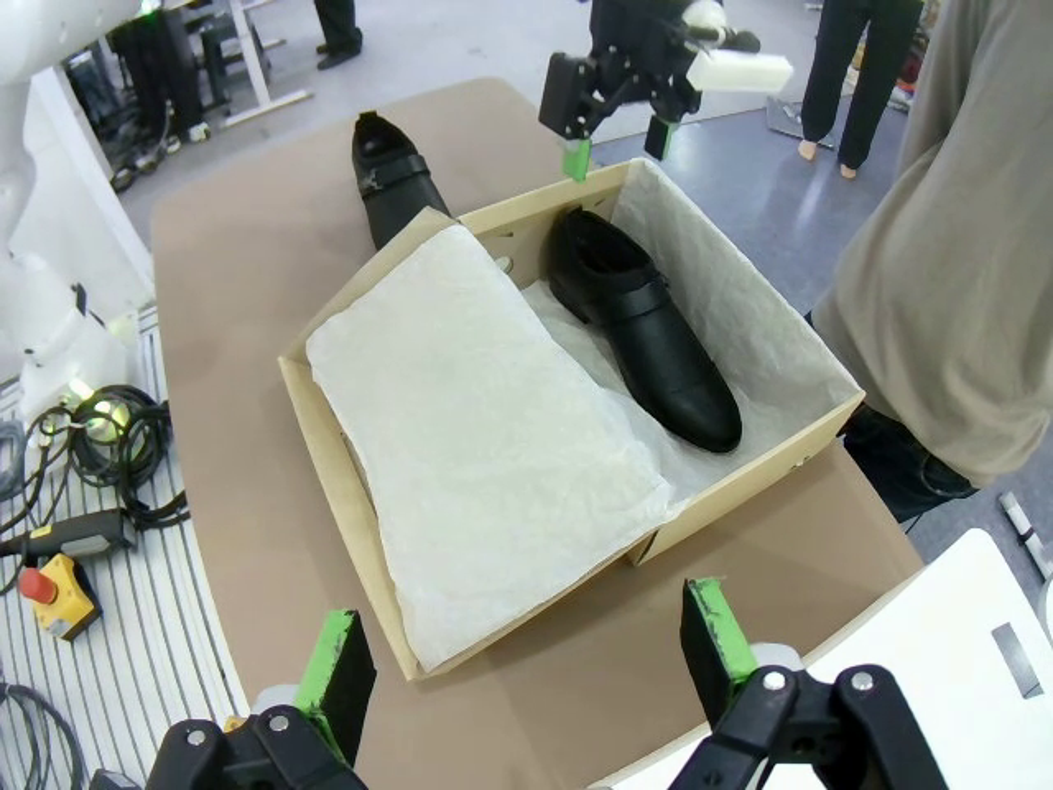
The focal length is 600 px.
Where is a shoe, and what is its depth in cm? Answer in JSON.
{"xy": [604, 278], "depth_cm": 52.2}
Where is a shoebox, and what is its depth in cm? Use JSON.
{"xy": [795, 394], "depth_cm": 51.2}
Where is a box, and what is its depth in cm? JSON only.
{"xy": [514, 226], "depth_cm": 56.2}
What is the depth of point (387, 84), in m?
2.597
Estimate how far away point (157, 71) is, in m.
2.192
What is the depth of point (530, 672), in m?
0.436
